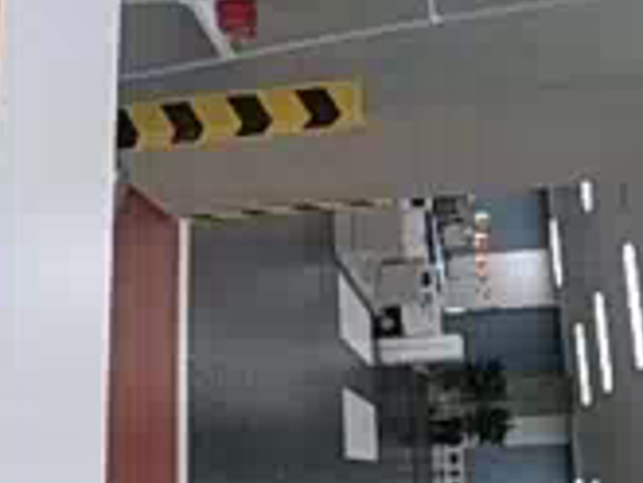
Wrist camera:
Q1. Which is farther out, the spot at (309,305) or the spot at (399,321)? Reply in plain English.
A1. The spot at (399,321) lies farther out.

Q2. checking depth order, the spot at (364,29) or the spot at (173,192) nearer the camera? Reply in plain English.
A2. Pretty sure it's the spot at (364,29).

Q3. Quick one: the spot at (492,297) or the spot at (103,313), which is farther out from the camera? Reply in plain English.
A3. The spot at (492,297) is more distant.

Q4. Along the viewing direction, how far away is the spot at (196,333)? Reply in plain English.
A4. I'd say 3.38 m.

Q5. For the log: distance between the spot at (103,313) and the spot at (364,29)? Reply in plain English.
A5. Best guess: 1.69 m.

